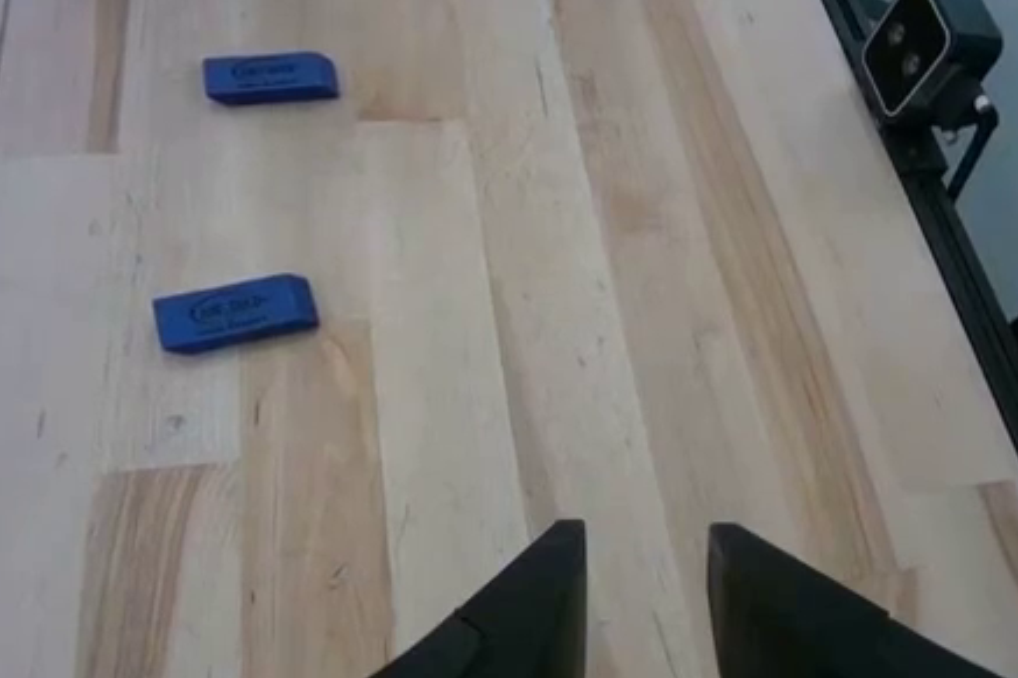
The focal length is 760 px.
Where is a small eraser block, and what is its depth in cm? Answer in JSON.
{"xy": [243, 311], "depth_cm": 24.9}
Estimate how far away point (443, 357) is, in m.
0.260
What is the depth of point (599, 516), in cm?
24.6
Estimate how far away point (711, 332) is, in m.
0.282
